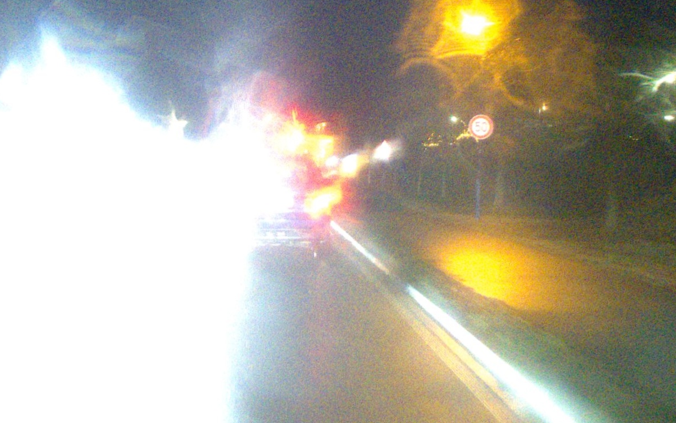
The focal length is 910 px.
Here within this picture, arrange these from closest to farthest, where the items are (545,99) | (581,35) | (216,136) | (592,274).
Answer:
(592,274) < (216,136) < (581,35) < (545,99)

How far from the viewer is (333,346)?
7.95m

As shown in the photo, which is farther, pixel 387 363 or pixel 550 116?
pixel 550 116

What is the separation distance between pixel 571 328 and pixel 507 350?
87 cm

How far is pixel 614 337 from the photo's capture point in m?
7.96

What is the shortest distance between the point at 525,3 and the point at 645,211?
20.0 feet

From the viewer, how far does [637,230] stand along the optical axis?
21.9 m

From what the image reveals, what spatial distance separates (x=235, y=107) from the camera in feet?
44.4

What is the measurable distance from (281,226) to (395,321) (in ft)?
15.6

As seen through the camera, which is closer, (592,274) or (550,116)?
(592,274)

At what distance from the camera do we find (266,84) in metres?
13.7

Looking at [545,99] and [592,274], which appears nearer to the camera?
[592,274]

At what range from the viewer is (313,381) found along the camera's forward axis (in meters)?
6.95

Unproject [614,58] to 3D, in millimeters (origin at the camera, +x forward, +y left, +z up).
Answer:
(20695, -6158, 3278)

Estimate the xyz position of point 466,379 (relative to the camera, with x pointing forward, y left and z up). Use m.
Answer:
(6.84, -0.94, -1.17)

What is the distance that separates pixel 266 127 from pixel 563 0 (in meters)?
9.41

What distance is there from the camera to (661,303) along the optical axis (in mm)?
9912

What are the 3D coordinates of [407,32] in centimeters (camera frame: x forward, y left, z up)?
(2384, -181, 446)

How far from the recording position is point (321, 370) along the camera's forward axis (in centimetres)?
702

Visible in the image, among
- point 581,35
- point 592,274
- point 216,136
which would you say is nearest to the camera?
point 592,274

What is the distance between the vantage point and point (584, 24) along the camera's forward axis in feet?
72.3

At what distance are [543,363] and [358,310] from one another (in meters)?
3.41

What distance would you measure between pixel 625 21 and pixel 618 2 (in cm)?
49
